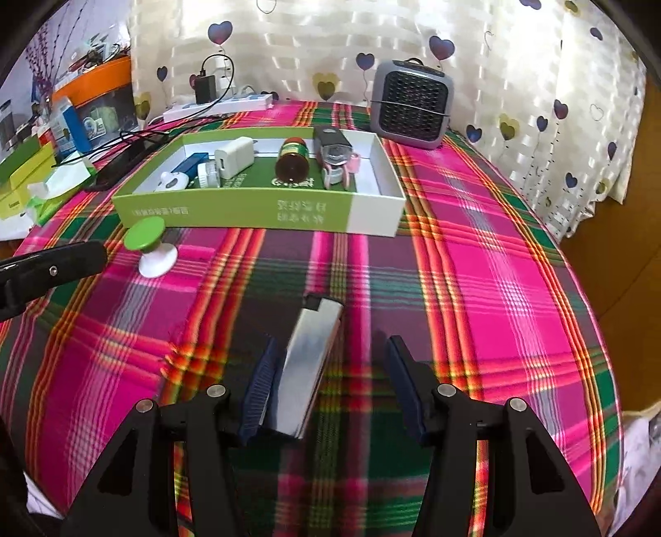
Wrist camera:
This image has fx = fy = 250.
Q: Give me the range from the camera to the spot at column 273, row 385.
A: 10.4 centimeters
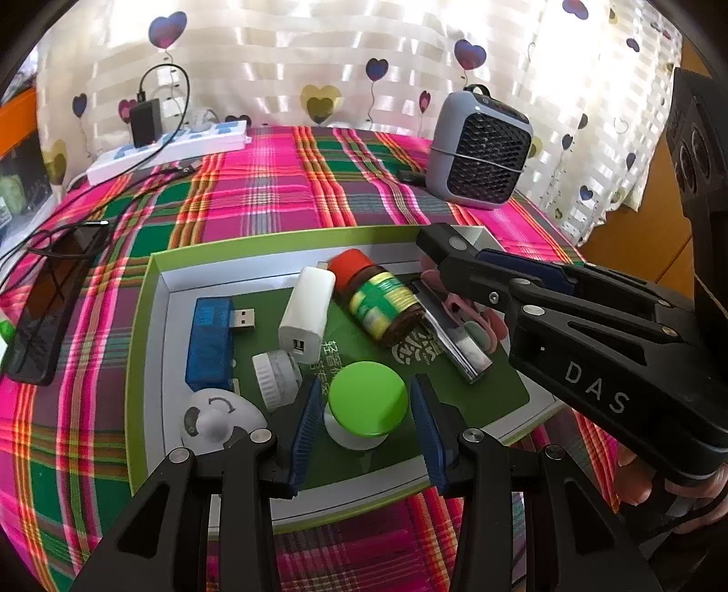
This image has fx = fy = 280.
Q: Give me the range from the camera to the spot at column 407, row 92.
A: 38.0 centimeters
